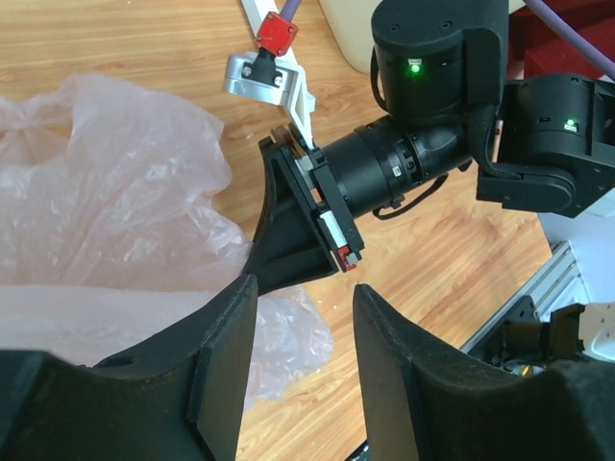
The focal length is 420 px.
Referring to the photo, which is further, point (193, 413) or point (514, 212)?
point (514, 212)

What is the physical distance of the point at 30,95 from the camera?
32.4 cm

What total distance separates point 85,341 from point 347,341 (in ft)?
0.934

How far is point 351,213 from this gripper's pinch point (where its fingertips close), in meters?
0.142

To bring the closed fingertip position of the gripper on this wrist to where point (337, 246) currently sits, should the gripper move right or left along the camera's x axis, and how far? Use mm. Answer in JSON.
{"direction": "right", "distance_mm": 22}

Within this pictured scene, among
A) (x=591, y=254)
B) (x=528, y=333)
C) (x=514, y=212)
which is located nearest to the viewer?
(x=528, y=333)

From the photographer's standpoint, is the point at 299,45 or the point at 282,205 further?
the point at 299,45

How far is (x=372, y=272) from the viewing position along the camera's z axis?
50.1 centimetres

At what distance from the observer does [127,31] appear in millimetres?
378

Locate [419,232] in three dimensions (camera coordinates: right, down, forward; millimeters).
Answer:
(152, 3, 564)

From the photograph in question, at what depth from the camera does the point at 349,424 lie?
17.49 inches

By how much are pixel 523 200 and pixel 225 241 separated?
199 mm

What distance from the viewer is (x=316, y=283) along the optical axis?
451 mm

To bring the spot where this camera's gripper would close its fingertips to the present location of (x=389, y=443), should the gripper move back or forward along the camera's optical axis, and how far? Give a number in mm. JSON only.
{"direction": "back", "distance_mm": 68}

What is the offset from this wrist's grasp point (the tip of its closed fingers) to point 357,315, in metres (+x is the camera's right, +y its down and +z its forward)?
(0.017, 0.006, -0.022)

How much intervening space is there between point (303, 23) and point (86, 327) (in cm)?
42.3

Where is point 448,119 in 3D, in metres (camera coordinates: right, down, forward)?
(0.086, -0.068, 0.254)

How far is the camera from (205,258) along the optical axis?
29.5 centimetres

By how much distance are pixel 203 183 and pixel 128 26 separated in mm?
191

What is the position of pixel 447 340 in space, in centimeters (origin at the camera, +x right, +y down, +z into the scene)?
(18.9, 14.9, 56.0)

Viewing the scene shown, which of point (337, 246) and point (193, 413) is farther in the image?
point (337, 246)

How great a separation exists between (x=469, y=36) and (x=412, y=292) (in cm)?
37.8

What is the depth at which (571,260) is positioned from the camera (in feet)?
2.666

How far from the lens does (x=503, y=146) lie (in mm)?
262

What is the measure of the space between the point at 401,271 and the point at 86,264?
36.9 cm

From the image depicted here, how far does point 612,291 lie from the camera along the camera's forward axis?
0.795 m

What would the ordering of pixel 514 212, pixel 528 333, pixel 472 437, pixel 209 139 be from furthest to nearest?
pixel 514 212 > pixel 528 333 > pixel 209 139 > pixel 472 437
